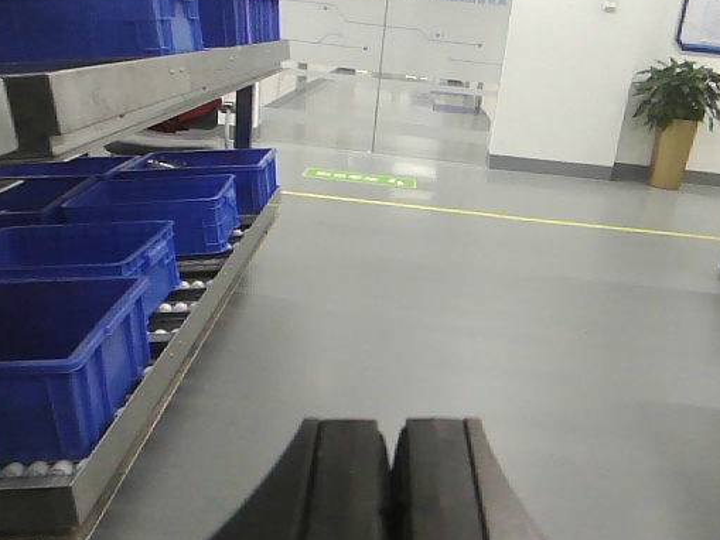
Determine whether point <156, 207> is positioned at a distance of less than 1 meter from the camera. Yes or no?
no
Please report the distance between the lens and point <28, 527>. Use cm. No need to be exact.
96 centimeters
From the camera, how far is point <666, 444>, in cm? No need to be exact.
186 centimeters
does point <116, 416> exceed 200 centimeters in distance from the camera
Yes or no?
no
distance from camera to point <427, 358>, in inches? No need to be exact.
88 inches
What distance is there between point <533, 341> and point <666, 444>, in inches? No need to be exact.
25 inches
